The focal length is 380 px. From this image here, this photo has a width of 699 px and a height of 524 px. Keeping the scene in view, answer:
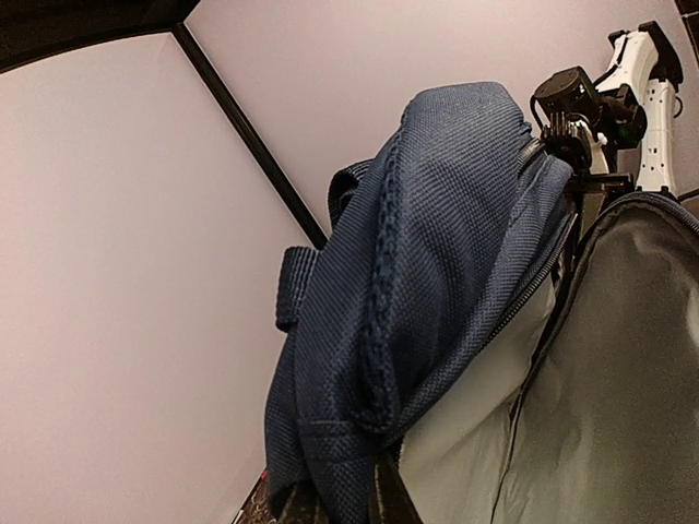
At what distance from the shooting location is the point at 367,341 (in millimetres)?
69

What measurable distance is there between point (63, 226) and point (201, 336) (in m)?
0.332

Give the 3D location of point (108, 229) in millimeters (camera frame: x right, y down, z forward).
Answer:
(-418, -61, 588)

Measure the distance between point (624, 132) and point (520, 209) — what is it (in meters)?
0.364

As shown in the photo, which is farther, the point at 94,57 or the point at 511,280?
the point at 94,57

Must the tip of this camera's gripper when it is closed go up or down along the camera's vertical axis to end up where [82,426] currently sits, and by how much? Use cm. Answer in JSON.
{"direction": "down", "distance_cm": 20.3}

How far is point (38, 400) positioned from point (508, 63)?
100.0cm

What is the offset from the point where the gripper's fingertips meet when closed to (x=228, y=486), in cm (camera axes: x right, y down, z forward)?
(-21.5, 37.2, 51.7)

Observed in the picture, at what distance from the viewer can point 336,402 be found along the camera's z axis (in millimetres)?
70

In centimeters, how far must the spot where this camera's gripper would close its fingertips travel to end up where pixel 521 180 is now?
9.5

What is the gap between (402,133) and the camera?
8.9 cm

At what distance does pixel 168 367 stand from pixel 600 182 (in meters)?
0.686

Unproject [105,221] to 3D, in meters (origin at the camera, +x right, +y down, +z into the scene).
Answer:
(-0.426, -0.077, 0.587)

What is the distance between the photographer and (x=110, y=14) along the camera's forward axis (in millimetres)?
1206

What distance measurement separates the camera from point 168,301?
0.650 metres

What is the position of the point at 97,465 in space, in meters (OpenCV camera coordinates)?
(-0.386, 0.322, 0.449)

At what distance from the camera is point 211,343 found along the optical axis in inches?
27.28

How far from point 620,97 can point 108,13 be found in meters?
1.873

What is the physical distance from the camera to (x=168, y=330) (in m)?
0.633

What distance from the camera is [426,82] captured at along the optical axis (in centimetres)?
69.6

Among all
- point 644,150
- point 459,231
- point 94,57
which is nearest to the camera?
point 459,231

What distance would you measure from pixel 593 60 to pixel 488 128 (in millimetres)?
701

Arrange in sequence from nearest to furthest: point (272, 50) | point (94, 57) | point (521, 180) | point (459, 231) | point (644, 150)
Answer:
1. point (459, 231)
2. point (521, 180)
3. point (644, 150)
4. point (94, 57)
5. point (272, 50)

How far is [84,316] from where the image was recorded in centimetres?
51.7

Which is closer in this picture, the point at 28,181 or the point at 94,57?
the point at 28,181

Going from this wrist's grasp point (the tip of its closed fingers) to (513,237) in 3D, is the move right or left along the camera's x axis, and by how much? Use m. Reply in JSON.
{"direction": "right", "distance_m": 0.046}

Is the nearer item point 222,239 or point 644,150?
point 644,150
